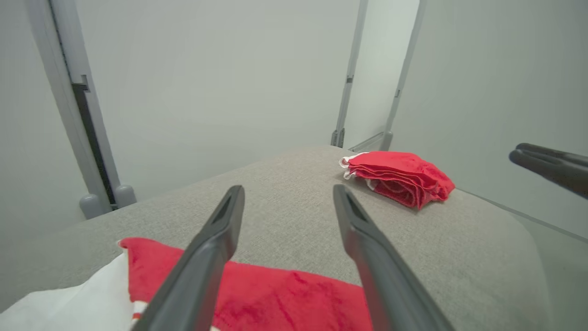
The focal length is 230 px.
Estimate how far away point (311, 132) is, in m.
1.081
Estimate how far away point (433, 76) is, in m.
0.871
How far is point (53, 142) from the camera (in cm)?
43.5
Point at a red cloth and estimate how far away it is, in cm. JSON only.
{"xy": [407, 178], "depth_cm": 33.7}
